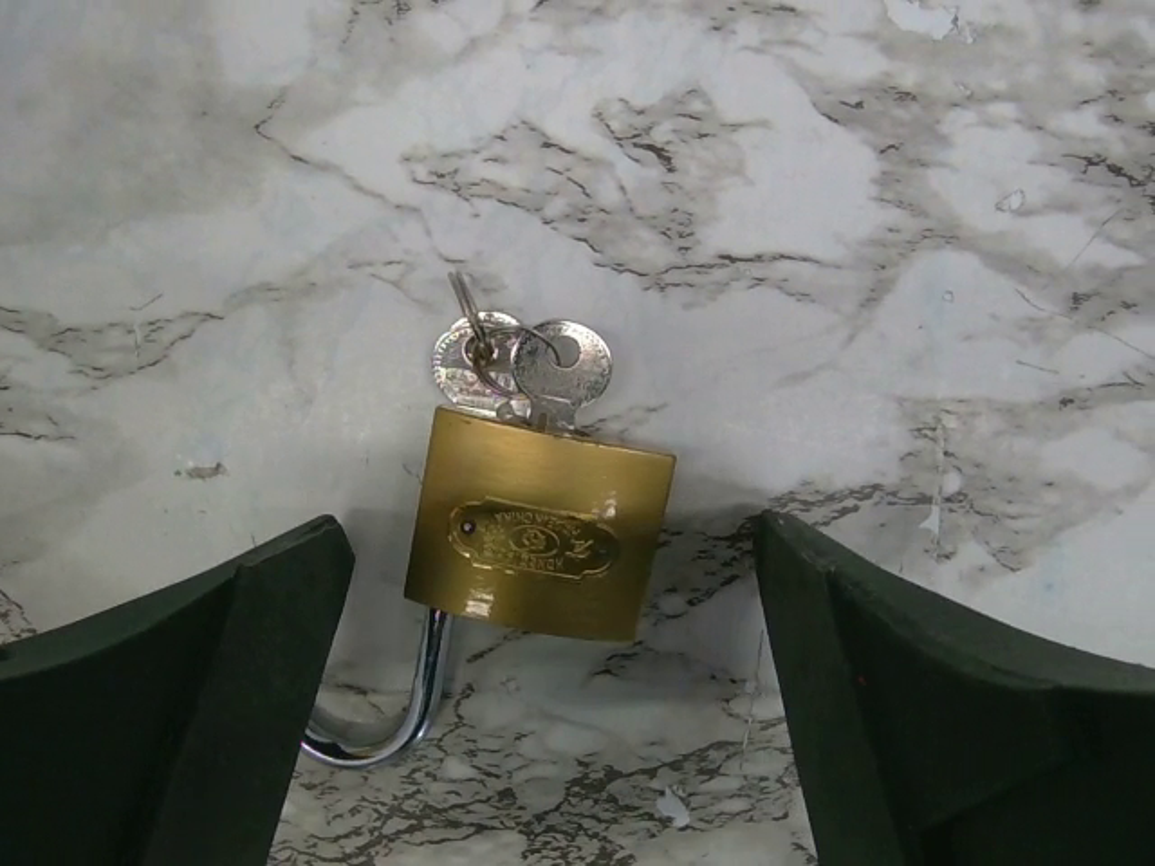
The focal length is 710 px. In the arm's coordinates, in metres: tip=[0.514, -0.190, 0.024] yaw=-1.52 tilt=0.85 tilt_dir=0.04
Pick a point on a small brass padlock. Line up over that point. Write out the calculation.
Small brass padlock: pixel (538, 524)
Where the gripper would land: (549, 530)
Error right in the picture ~ -0.002 m
Error up in the picture ~ 0.003 m
Picture right, in the arm's axes = (cos(yaw), sin(yaw)) = (cos(-1.52), sin(-1.52)) = (0.051, -0.999)
Picture up, in the arm's axes = (-sin(yaw), cos(yaw)) = (0.999, 0.051)
Move = error right * picture right + error up * picture up = -0.002 * (0.051, -0.999) + 0.003 * (0.999, 0.051) = (0.003, 0.002) m
New position = tip + move = (0.514, -0.190) + (0.003, 0.002) = (0.517, -0.188) m
Distance to move = sqrt(0.003**2 + 0.002**2) = 0.004 m
Lined up already (within 0.02 m)? 0.004 < 0.02, so yes
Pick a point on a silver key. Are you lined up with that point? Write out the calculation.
Silver key: pixel (560, 388)
Where the gripper would land: (549, 530)
Error right in the picture ~ 0.003 m
Error up in the picture ~ 0.030 m
Picture right, in the arm's axes = (cos(yaw), sin(yaw)) = (cos(-1.52), sin(-1.52)) = (0.051, -0.999)
Picture up, in the arm's axes = (-sin(yaw), cos(yaw)) = (0.999, 0.051)
Move = error right * picture right + error up * picture up = 0.003 * (0.051, -0.999) + 0.030 * (0.999, 0.051) = (0.030, -0.001) m
New position = tip + move = (0.514, -0.190) + (0.030, -0.001) = (0.544, -0.191) m
Distance to move = sqrt(0.030**2 + (-0.001)**2) = 0.030 m
Lined up (within 0.02 m)? 0.030 >= 0.02, so no
